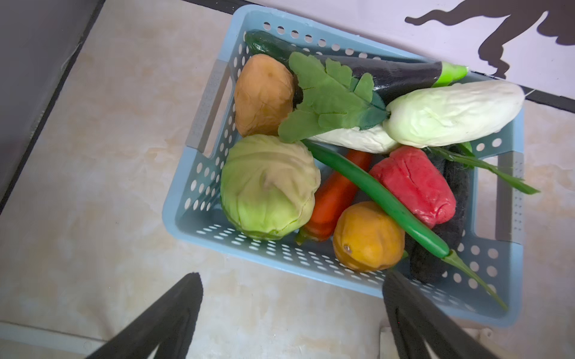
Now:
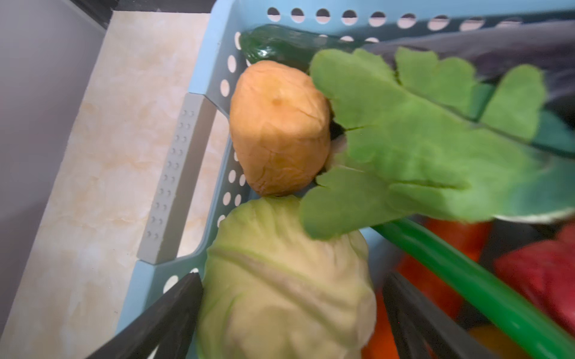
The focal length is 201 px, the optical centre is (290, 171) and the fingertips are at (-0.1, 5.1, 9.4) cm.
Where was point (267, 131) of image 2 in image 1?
[263, 89]
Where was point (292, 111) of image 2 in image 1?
[277, 81]
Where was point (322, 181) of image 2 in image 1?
[290, 116]
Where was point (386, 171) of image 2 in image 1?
[318, 109]
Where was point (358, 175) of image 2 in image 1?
[306, 114]
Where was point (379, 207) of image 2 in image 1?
[315, 127]
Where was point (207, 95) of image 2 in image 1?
[229, 63]
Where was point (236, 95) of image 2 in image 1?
[248, 67]
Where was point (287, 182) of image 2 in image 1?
[266, 127]
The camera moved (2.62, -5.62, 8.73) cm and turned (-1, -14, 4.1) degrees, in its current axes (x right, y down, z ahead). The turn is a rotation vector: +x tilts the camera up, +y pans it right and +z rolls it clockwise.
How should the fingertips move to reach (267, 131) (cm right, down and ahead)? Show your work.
In image 1: (263, 89)
Lens distortion: small, but non-square pixels can throw off triangulation
Depth ≈ 10.0 cm
Right of the camera ≈ -1.2 cm
Down from the camera ≈ -1.8 cm
Offset = (right, down, depth) − fingertips = (-1.2, -1.8, 10.0) − (-0.1, 5.1, 9.4) = (-1.1, -6.9, 0.6) cm
Would the fingertips close on that exact spot? no
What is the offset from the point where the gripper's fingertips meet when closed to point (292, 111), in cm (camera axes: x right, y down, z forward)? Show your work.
In image 1: (277, 81)
Lens distortion: small, but non-square pixels can throw off triangulation
Depth ≈ 9.8 cm
Right of the camera ≈ 0.1 cm
Down from the camera ≈ -2.7 cm
Offset = (right, down, depth) − fingertips = (0.1, -2.7, 9.8) − (-0.1, 5.1, 9.4) = (0.2, -7.8, 0.4) cm
Would the fingertips close on that exact spot? no
